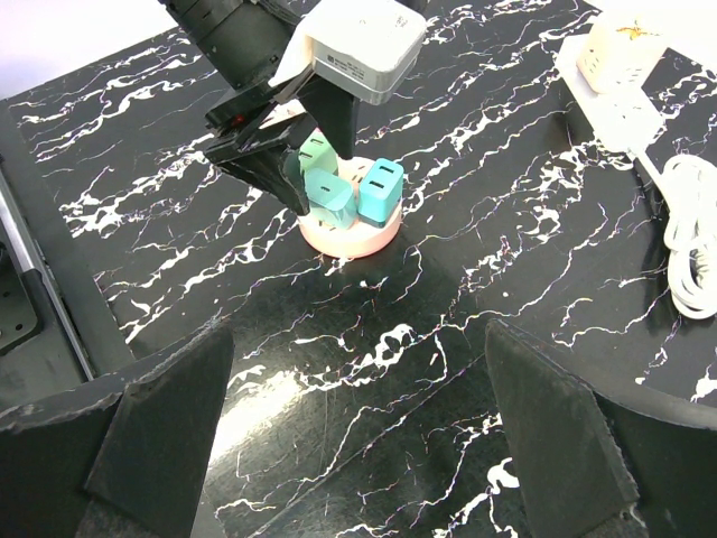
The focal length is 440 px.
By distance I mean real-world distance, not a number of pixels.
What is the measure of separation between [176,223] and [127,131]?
157 mm

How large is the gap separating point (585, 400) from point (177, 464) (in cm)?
9.3

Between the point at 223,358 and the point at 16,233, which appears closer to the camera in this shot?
the point at 223,358

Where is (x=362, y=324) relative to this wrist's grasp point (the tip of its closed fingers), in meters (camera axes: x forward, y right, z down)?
(0.229, 0.001, 0.024)

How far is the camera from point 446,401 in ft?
1.131

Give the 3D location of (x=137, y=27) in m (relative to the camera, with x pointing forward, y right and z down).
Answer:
(0.601, -0.313, -0.341)

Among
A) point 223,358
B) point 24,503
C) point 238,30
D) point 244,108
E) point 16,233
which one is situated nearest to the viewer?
point 24,503

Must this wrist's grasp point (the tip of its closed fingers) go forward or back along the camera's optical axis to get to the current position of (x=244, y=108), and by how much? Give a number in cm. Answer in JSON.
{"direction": "forward", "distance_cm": 10.7}

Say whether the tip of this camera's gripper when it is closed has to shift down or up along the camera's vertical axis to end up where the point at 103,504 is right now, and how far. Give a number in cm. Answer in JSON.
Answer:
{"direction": "down", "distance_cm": 2.1}

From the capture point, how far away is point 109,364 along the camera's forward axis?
371 millimetres

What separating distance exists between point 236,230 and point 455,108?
283mm

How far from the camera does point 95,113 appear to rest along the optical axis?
0.518m

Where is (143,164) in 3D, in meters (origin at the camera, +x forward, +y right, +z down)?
(0.476, -0.239, -0.120)

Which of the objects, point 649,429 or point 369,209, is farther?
point 369,209

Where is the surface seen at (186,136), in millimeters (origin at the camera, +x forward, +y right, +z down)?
(494, -200, -156)

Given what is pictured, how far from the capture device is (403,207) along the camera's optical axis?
0.437 meters

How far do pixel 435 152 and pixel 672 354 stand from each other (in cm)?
28.8

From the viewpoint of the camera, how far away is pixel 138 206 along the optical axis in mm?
448

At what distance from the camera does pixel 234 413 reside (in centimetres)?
34.6

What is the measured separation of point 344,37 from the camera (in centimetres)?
19.6

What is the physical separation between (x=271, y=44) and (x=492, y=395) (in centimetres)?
29.0

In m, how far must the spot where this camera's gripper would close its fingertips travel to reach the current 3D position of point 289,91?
0.151

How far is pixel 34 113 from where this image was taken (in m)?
0.522

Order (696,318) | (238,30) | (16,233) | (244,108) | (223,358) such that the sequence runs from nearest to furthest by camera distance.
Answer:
(223,358) → (238,30) → (244,108) → (696,318) → (16,233)

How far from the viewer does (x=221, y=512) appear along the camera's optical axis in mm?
312

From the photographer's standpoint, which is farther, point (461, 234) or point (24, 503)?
point (461, 234)

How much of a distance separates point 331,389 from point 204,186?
254mm
